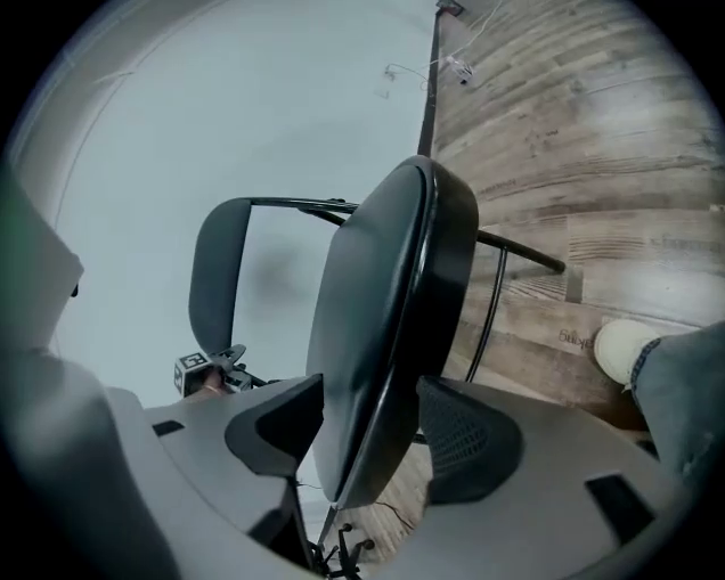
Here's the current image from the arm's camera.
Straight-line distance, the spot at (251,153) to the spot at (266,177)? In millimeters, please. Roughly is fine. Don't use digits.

One hundred thirty-seven millimetres.

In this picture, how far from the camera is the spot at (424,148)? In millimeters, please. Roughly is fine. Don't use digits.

Seven hundred twenty-five millimetres.

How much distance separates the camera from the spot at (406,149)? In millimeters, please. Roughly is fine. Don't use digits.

Seven hundred six millimetres.

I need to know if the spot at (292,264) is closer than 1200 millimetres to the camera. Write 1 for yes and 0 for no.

1

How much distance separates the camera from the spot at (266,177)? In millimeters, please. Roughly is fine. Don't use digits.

Five hundred fifty-four millimetres.

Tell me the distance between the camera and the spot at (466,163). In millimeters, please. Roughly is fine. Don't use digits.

Five hundred twenty-eight millimetres.

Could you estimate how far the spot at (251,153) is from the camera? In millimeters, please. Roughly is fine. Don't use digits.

Five hundred sixteen millimetres.

